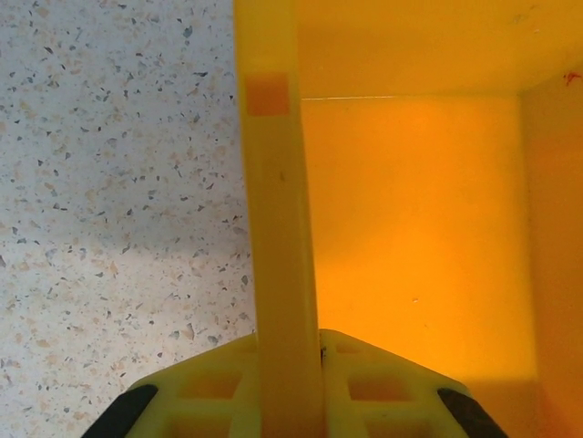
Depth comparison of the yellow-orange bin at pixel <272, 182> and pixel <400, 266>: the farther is pixel <400, 266>.
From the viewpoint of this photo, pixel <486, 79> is 12.7 cm away.
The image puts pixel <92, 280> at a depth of 13.3 cm.
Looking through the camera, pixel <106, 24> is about 13.1 cm away.
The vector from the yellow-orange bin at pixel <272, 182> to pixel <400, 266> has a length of 9.7 cm.
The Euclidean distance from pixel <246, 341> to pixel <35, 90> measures 12.4 cm.
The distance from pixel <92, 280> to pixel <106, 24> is 9.6 cm.
